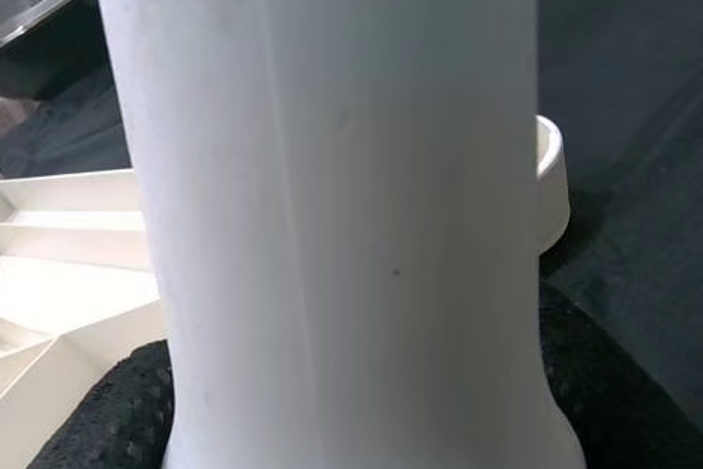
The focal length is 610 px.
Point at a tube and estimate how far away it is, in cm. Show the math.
Pixel: (335, 244)
Opposite edges: (169, 321), (538, 287)
Apparent size = √((538 − 169)² + (321 − 287)²) = 371 px
True size ≈ 3.7 cm
Depth = focal length × true size / apparent size = 610 × 3.7 / 371 = 6.1 cm
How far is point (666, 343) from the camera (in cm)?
17.4
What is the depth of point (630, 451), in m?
0.060
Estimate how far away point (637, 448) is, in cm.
6.0
